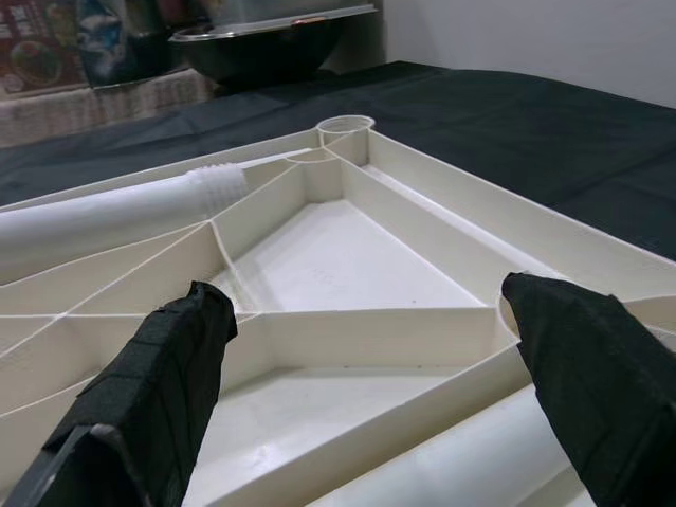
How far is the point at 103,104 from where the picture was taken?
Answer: I'd estimate 893mm.
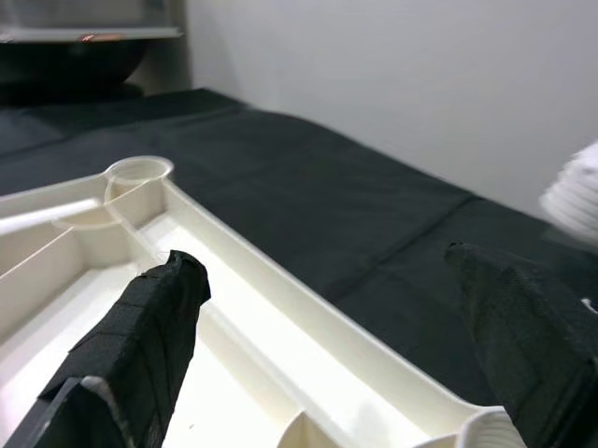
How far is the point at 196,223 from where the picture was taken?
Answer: I'd estimate 279mm.
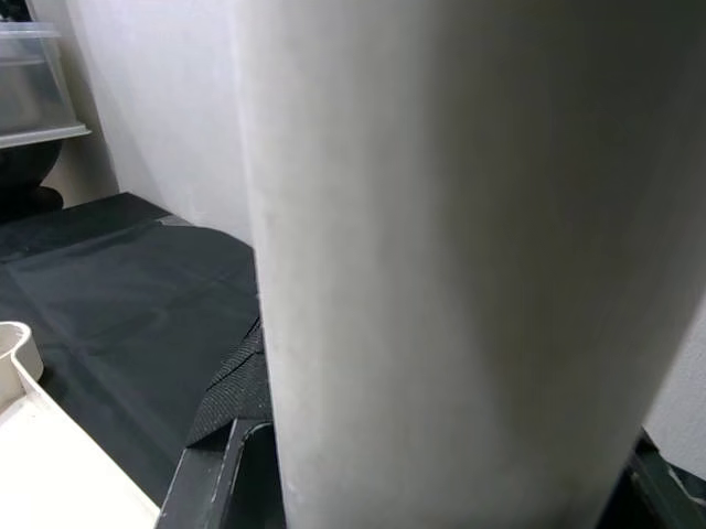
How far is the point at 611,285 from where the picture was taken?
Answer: I'd estimate 43mm.
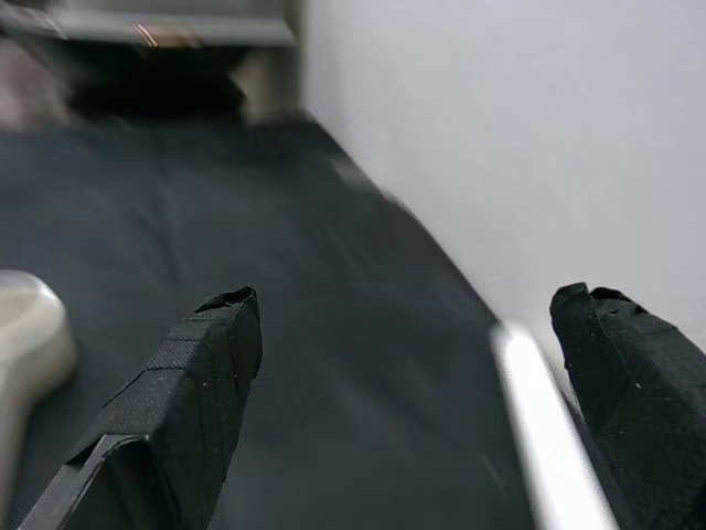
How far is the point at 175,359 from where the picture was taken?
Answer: I'd estimate 72mm.
